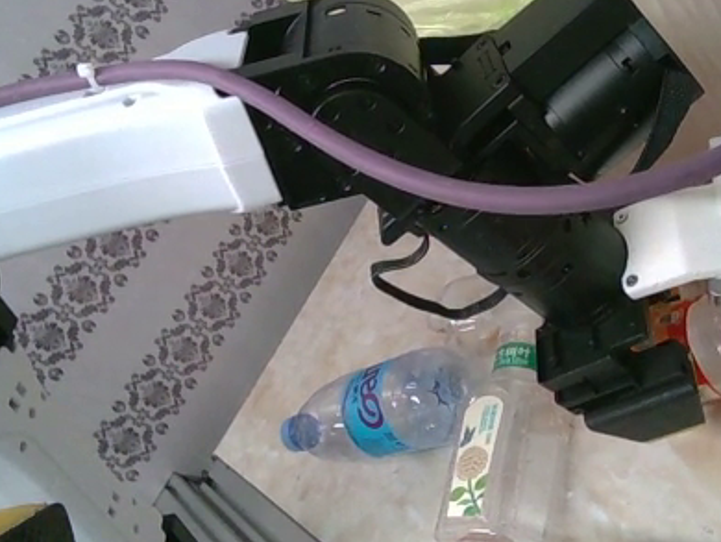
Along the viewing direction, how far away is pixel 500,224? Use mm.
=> Approximately 289 millimetres
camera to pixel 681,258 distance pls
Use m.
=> Approximately 0.298 metres
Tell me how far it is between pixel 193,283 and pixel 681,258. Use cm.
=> Approximately 65.5 centimetres
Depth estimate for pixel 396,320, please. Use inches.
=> Approximately 27.3 inches
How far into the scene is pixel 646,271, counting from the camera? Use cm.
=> Approximately 31.1 centimetres
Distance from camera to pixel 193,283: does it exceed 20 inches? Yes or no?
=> Yes
